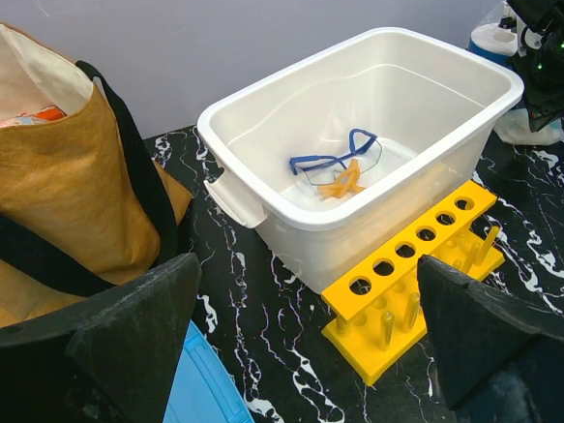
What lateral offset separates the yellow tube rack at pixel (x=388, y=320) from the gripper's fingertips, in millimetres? right: 73 millimetres
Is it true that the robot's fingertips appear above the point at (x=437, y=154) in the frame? no
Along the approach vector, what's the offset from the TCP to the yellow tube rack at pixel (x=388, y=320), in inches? approx. 2.7 inches
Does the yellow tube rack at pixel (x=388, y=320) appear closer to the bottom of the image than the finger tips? yes
